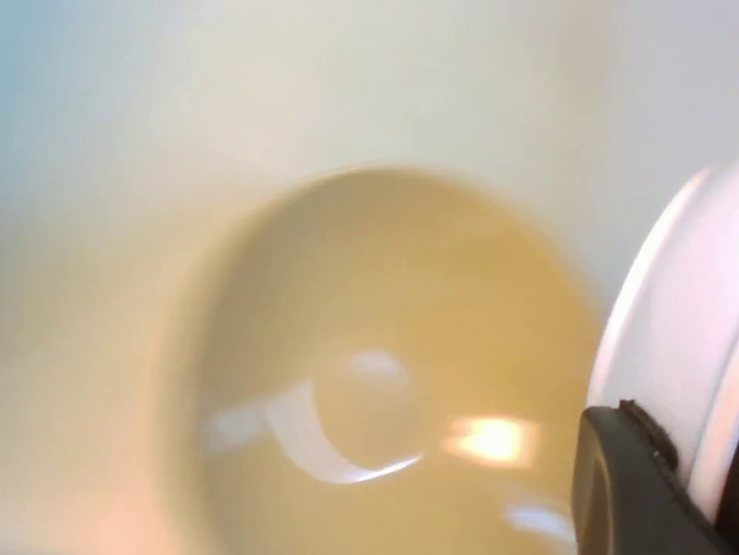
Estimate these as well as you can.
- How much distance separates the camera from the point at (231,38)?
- Roughly 14.5 inches
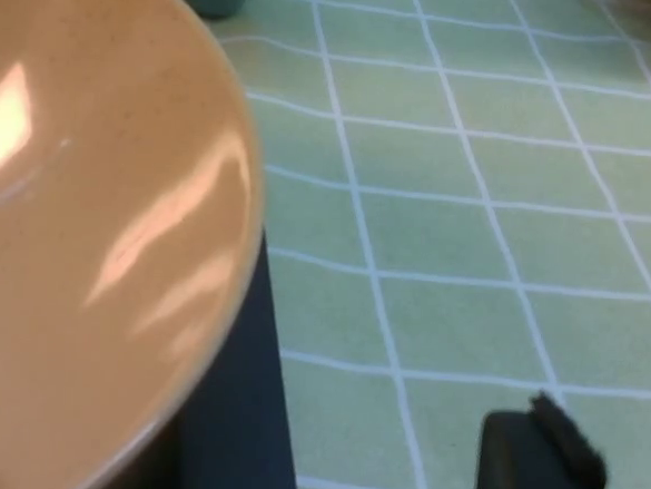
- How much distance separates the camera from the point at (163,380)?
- Roughly 6.9 inches
